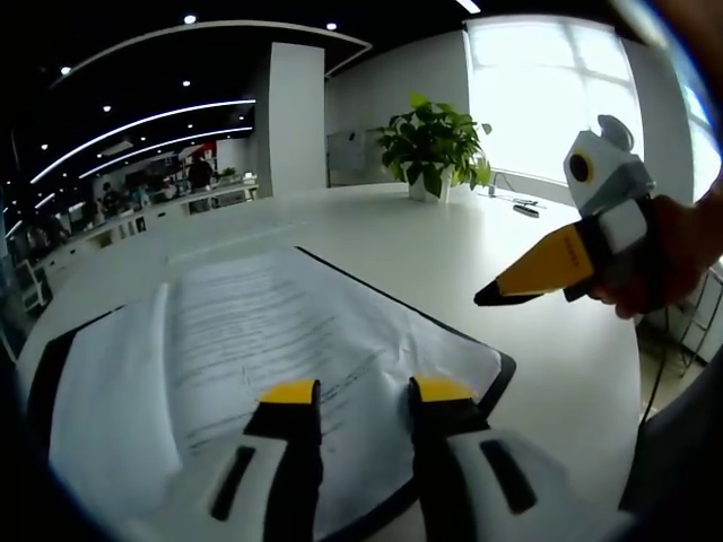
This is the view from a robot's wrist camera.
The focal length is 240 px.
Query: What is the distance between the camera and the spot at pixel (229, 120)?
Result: Roughly 4.74 metres.
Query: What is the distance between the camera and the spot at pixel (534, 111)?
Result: Roughly 1.36 metres.
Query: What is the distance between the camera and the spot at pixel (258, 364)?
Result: Roughly 0.13 metres.
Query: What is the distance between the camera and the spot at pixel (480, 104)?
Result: Roughly 1.74 metres.
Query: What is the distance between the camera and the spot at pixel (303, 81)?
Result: Roughly 2.13 metres.
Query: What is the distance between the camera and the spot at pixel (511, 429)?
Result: Roughly 0.09 metres.
